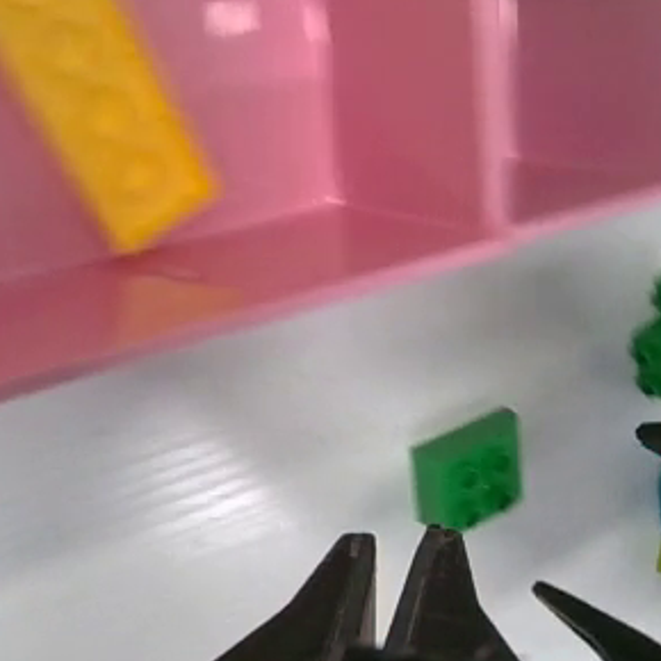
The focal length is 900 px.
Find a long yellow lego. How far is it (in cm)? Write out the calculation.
Pixel: (71, 51)
Endpoints: (9, 83), (126, 12)
Size in the image = √((126 − 9)² + (83 − 12)²) = 137 px
Actual size ≈ 3.3 cm
Depth = focal length × actual size / size in the image = 900 × 3.3 / 137 = 21.7 cm
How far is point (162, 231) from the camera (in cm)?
24.7
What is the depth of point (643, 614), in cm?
46.1
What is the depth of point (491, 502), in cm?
33.6
